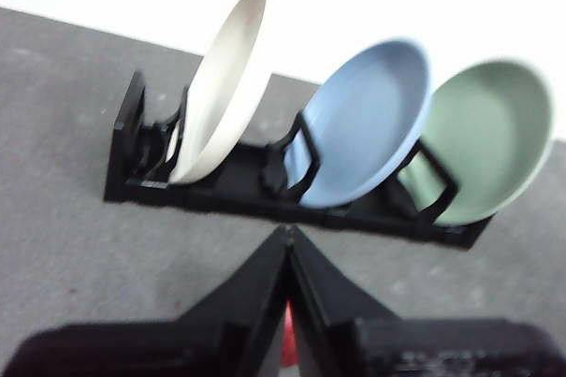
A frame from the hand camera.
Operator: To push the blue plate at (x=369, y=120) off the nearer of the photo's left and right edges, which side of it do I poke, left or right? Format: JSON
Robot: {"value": "left"}
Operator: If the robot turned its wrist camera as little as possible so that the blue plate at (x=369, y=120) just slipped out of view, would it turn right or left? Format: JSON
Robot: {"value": "left"}
